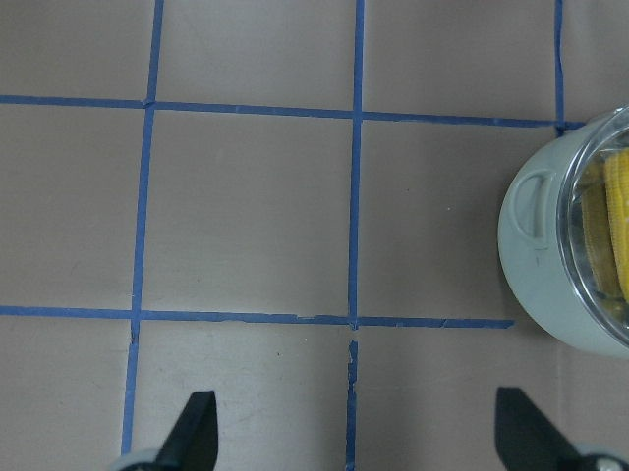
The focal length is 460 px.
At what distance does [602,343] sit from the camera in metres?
0.41

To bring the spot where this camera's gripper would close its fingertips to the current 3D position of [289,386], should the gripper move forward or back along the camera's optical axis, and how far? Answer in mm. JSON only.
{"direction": "forward", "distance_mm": 338}

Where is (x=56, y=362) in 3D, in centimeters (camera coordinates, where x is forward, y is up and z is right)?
(49.0, -13.5, -28.1)

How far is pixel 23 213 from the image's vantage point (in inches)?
19.85

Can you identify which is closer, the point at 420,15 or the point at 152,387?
the point at 152,387

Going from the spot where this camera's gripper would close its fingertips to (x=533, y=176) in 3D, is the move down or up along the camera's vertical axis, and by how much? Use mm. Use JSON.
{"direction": "up", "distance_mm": 113}

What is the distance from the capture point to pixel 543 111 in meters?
0.54

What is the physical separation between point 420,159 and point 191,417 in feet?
1.49

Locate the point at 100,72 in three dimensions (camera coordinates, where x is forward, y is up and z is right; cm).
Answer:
(52.4, 19.1, -24.9)

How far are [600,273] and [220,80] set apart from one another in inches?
18.72

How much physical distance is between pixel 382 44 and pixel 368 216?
0.683 feet

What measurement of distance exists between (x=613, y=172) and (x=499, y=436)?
42.1cm

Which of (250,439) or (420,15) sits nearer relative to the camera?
(250,439)

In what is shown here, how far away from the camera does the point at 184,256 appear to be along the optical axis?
508 mm

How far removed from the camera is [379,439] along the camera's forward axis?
1.631 feet

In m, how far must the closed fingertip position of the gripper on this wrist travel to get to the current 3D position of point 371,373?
0.36

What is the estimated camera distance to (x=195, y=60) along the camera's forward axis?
0.53m

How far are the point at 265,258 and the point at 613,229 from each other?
364 mm

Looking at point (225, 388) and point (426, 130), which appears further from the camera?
point (426, 130)

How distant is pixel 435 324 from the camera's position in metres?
0.51

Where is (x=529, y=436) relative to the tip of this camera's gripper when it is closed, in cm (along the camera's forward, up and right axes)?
(-3.8, 0.4, 4.4)

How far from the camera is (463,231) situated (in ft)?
1.72

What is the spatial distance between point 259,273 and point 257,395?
0.13 metres

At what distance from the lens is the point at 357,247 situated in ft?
1.70

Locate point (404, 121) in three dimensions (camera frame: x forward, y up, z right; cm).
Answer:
(53.5, 13.7, 10.2)
